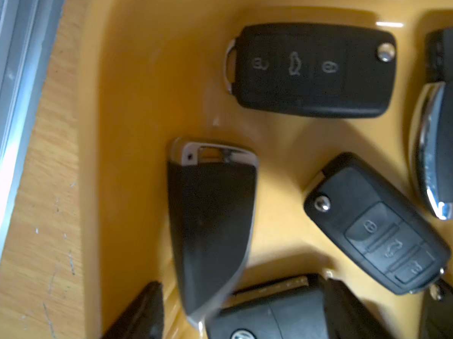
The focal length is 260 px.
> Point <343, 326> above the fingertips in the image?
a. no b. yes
a. no
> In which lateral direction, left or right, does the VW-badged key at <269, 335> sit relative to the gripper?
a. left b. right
b. right
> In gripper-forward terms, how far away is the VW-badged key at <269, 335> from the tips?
0.8 centimetres
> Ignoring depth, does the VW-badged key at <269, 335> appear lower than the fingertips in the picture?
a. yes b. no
a. yes
